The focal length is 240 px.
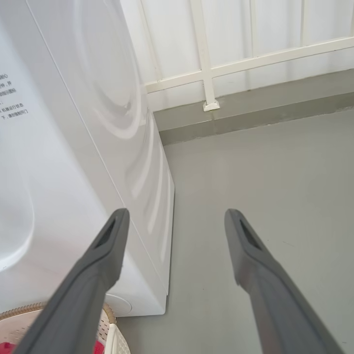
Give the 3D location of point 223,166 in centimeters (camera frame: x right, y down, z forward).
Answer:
(16.7, -3.7, 87.0)

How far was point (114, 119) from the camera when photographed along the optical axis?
15.10 inches

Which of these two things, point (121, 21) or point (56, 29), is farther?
point (121, 21)

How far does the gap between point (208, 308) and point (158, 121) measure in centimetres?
82.9

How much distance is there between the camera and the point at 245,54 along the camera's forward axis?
1056 mm

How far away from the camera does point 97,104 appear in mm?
329

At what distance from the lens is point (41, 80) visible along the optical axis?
0.222m

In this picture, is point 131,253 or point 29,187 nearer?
point 29,187

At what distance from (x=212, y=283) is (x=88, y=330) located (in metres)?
0.523

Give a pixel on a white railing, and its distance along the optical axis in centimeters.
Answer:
(297, 49), 99.2 centimeters

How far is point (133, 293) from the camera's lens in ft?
1.383

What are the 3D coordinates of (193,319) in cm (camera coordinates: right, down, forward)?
(3.3, 28.5, 48.3)

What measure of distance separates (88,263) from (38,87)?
207 mm

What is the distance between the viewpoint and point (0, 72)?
204mm

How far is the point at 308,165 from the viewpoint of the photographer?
773mm

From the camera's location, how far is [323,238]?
0.560 meters

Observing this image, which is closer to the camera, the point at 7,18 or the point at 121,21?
the point at 7,18

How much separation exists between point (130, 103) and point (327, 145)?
699 millimetres
